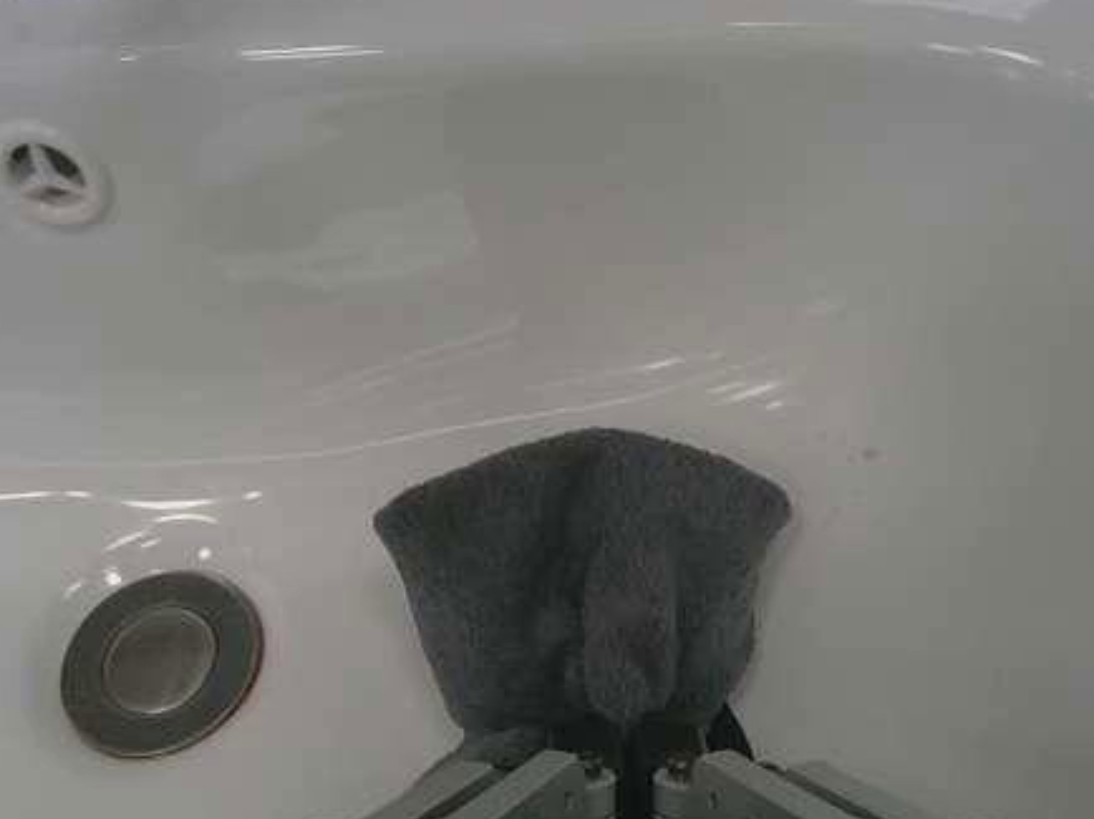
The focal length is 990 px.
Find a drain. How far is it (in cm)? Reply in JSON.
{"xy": [160, 661], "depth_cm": 28.8}
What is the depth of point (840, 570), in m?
0.248
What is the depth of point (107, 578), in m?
0.302
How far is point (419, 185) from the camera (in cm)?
24.9
